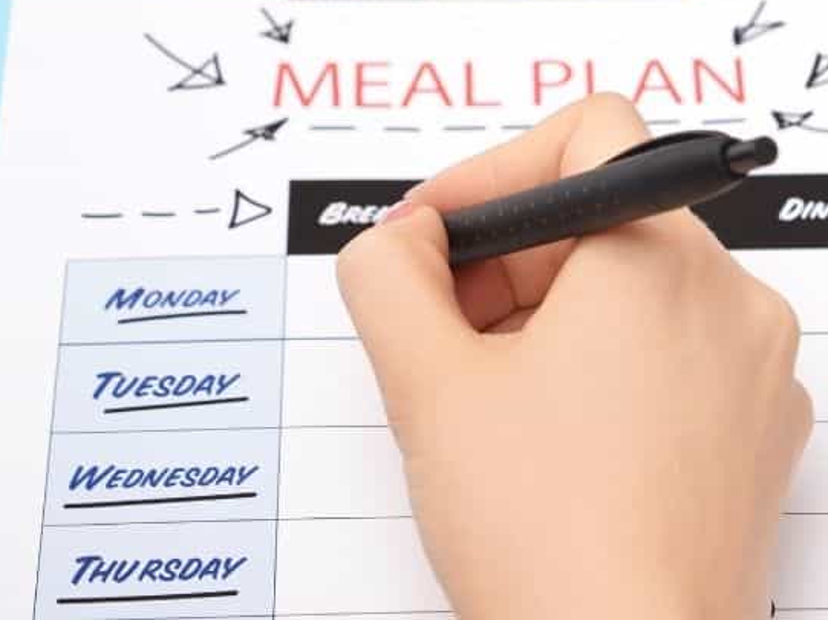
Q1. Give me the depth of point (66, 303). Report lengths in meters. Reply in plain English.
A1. The distance from the camera to point (66, 303) is 0.654 meters.

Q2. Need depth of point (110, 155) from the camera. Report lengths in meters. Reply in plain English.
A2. Point (110, 155) lies at roughly 0.668 meters from the camera.

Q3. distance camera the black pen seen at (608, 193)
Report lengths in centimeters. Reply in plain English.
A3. Relative to the camera, the black pen seen at (608, 193) sits at a depth of 60.6 centimeters.

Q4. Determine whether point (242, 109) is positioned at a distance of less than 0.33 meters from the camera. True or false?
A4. False.

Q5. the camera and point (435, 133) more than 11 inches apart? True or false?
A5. True.

